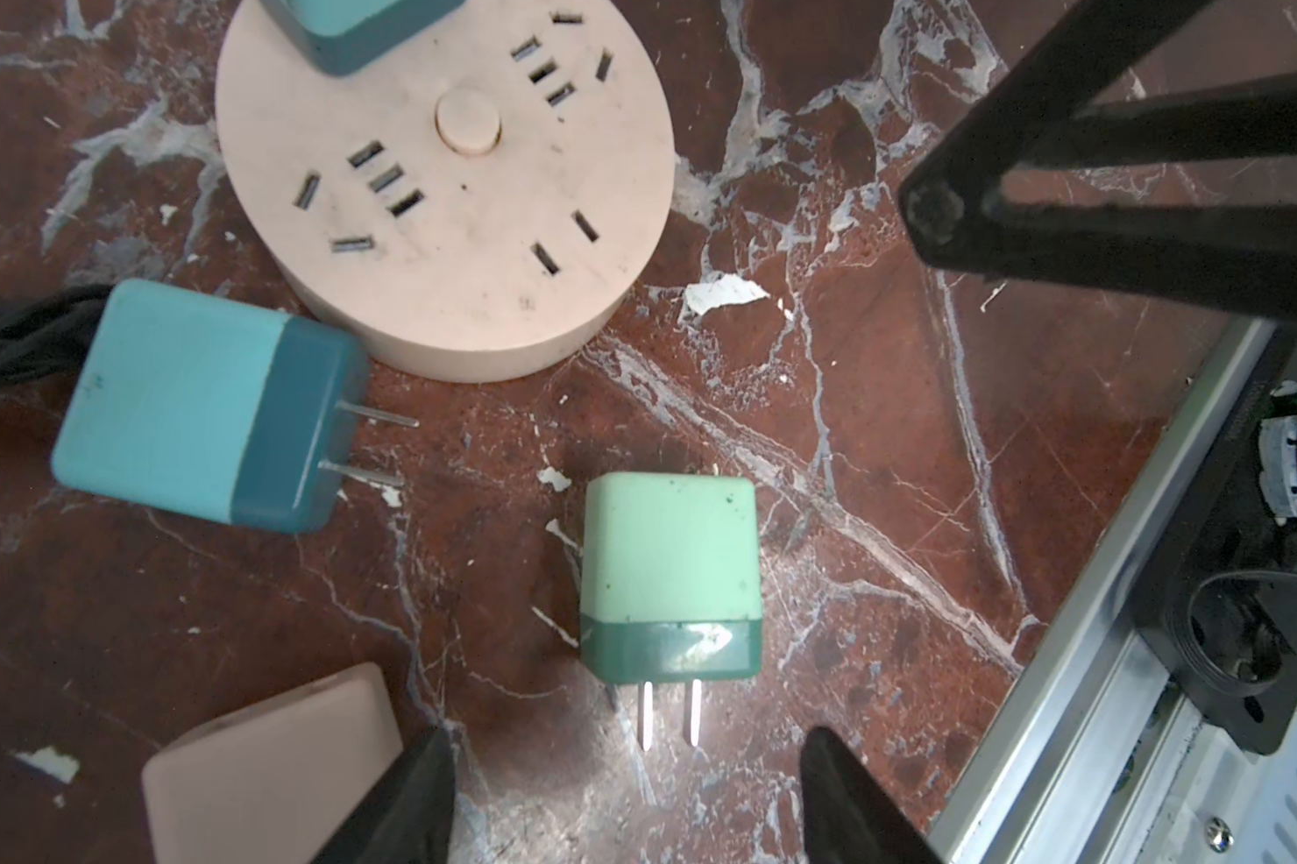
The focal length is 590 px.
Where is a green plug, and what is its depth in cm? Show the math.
Pixel: (669, 577)
Endpoints: (579, 608), (763, 608)
Size in pixels = 763 - 579 = 184 px
Real size ≈ 4.4 cm
Distance = focal length * real size / size in pixels = 590 * 4.4 / 184 = 14.1 cm
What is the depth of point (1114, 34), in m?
0.072
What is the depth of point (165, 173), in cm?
14.2
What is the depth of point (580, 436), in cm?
16.2
